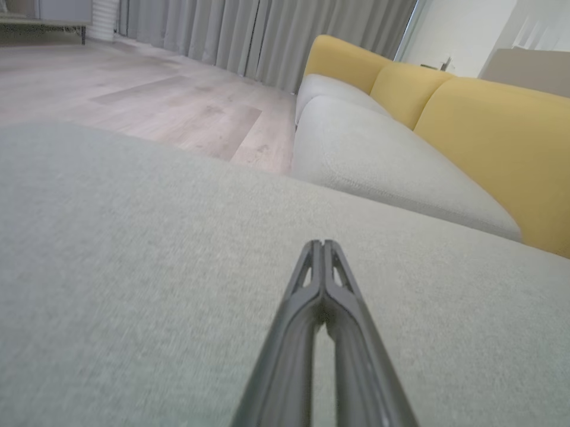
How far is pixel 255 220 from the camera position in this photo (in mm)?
274

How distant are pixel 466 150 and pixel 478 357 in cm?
105.2

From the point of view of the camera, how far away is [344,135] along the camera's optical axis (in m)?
0.80

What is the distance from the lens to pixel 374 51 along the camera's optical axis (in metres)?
3.19

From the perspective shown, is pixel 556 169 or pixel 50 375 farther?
pixel 556 169

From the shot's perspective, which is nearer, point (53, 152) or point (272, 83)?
point (53, 152)

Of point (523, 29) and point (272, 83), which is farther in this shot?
point (272, 83)

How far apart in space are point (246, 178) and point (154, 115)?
1381 millimetres

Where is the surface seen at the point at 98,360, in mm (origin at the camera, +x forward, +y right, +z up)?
(143, -89, -70)

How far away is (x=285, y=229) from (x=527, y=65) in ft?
5.37

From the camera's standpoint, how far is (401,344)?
18.7 cm

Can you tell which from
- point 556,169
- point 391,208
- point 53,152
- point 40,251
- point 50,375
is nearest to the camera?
point 50,375

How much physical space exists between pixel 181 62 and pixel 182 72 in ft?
1.59

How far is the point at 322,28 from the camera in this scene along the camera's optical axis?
3.13 metres

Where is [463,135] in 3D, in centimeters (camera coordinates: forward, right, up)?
(107.9, 70.5, 31.3)

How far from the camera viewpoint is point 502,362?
7.57 inches

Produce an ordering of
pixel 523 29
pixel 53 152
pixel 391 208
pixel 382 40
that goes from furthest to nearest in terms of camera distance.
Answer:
pixel 382 40 → pixel 523 29 → pixel 391 208 → pixel 53 152

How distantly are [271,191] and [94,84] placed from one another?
5.880 ft

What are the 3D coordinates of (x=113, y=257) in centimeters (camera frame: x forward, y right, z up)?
(19.8, -11.0, -2.9)

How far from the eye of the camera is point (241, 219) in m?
0.27

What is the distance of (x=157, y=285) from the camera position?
18.6cm

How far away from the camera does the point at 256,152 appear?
4.917ft

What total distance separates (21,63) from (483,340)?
89.39 inches
